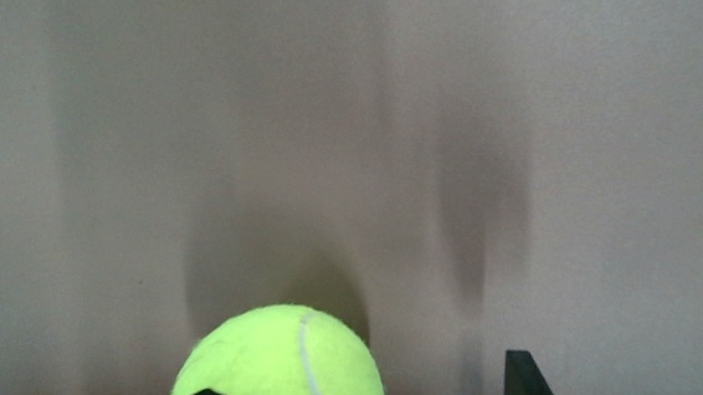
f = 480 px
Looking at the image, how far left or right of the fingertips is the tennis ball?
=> left: 1.9 centimetres
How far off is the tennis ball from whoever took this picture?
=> 13.1 centimetres
